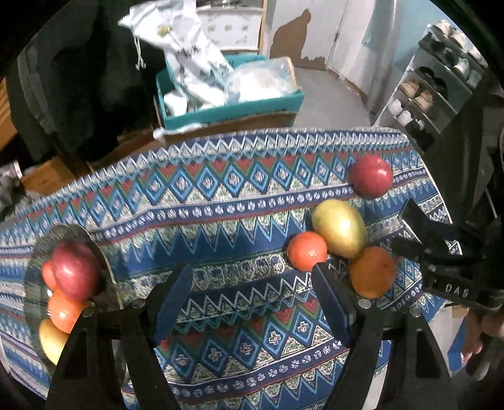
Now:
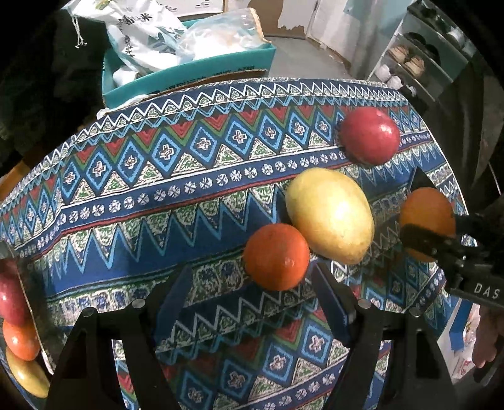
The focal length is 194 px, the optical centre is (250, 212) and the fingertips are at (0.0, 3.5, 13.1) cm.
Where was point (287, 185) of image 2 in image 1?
[312, 210]
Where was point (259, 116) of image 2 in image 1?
[296, 160]
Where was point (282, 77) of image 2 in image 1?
[312, 128]
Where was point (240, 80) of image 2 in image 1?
[282, 129]
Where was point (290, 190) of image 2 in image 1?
[314, 212]
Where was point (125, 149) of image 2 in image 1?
[202, 172]
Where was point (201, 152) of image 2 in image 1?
[258, 182]
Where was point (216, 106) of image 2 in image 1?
[267, 150]
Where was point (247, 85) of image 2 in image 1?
[288, 135]
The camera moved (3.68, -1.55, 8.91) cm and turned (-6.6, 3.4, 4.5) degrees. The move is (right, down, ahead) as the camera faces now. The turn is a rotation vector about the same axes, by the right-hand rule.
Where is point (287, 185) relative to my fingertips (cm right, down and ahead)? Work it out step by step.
In image 1: (312, 210)
Lens distortion: too large to triangulate
Estimated depth ≈ 18.1 cm
Right of the camera = (x - centre x) * depth / focal length = (287 - 250) * 18.1 / 194 = 3.5 cm
Down from the camera = (y - centre y) * depth / focal length = (185 - 212) * 18.1 / 194 = -2.5 cm
Offset = (right, down, depth) - fingertips = (3.5, -2.5, 18.1) - (0.0, 3.5, 13.1) = (3.5, -6.0, 5.0) cm
Is that point where the fingertips would close? no
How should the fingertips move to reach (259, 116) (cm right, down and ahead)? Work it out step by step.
In image 1: (296, 160)
Lens distortion: too large to triangulate
Estimated depth ≈ 19.2 cm
Right of the camera ≈ 1.0 cm
Down from the camera ≈ -10.5 cm
Offset = (right, down, depth) - fingertips = (1.0, -10.5, 19.2) - (0.0, 3.5, 13.1) = (1.0, -14.0, 6.1) cm
Is that point where the fingertips would close? no
